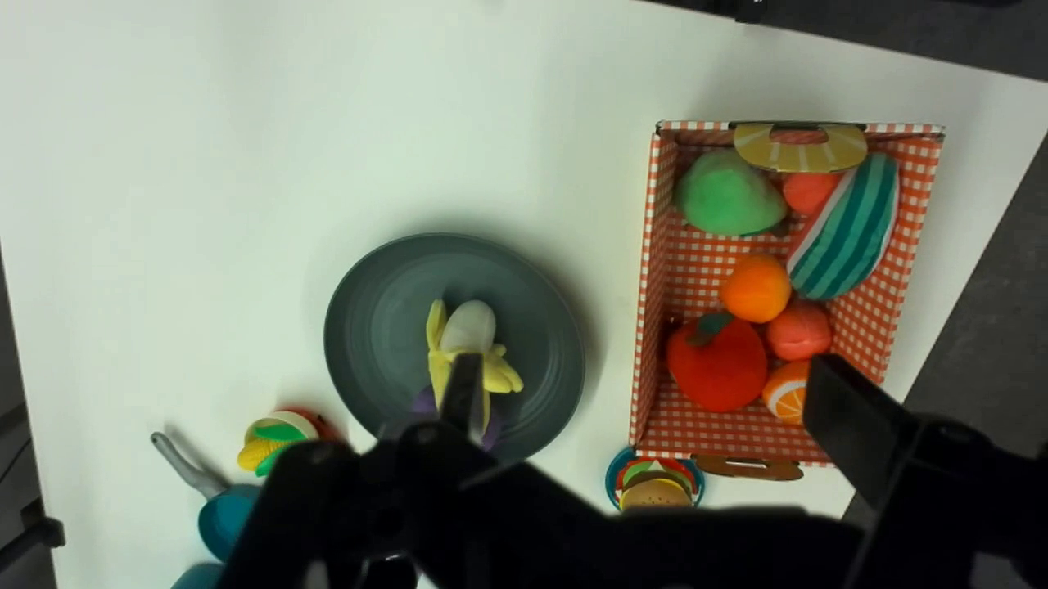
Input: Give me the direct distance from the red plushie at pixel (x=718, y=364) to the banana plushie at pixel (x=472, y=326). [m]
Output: 0.214
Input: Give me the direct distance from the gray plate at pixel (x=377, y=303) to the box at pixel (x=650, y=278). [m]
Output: 0.278
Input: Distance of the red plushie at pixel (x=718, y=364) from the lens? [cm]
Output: 48.5
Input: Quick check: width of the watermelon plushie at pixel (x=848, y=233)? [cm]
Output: 4.9
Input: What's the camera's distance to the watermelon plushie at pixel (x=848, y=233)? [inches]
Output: 16.1
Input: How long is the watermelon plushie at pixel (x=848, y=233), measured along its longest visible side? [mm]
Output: 115
